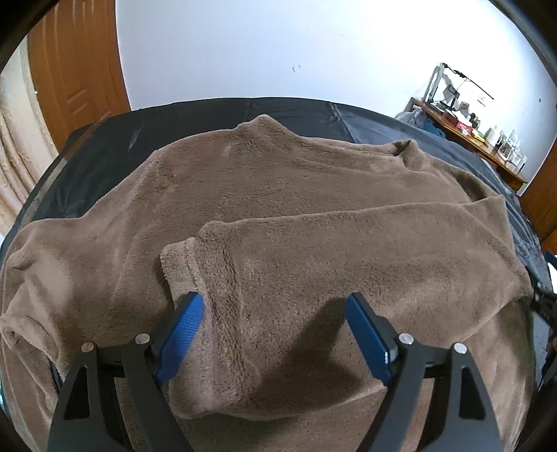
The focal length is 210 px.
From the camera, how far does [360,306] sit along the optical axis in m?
0.10

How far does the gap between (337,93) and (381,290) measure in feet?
5.08

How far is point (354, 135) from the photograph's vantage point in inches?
11.71

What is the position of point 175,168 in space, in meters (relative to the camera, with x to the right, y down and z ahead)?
(-0.097, -0.065, 0.186)

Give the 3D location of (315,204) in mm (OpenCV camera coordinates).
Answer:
(37, -27, 185)

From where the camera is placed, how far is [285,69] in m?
1.08

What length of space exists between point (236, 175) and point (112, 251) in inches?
5.28

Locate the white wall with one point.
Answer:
(279,45)

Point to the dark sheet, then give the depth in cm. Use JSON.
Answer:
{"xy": [104, 150], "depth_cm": 23.5}

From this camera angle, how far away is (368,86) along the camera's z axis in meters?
1.14

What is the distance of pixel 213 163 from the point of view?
20.2cm

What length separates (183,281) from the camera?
0.12m

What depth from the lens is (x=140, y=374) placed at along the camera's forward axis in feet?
0.16

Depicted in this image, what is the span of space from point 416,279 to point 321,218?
0.09 metres

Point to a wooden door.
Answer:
(77, 63)

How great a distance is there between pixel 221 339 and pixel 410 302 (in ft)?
0.44

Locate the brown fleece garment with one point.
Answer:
(279, 216)

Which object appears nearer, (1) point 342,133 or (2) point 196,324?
(2) point 196,324

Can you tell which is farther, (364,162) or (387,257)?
(364,162)

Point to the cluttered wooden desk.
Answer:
(473, 132)

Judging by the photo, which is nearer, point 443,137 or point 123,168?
point 123,168

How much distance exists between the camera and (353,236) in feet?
0.51
